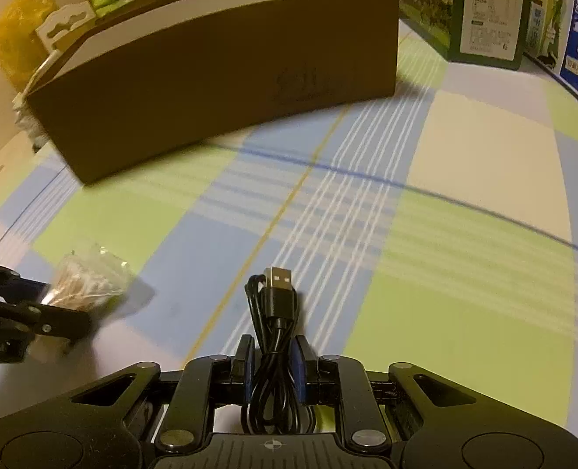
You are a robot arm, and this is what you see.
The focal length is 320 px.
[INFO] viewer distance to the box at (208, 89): 255 millimeters
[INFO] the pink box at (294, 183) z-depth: not found
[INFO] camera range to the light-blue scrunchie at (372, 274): no light-blue scrunchie in view
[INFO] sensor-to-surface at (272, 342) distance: 130 millimeters
